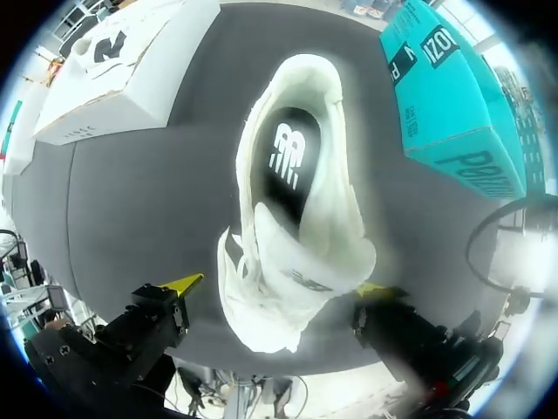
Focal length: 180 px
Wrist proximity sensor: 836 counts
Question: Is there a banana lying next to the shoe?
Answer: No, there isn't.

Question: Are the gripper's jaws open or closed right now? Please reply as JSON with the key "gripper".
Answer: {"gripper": "open"}

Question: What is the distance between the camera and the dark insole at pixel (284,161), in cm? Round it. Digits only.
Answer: 16

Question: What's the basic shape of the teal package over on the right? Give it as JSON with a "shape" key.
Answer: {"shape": "rectangular box"}

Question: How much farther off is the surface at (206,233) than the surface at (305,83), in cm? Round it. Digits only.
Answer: 10

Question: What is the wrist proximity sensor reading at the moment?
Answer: 836 counts

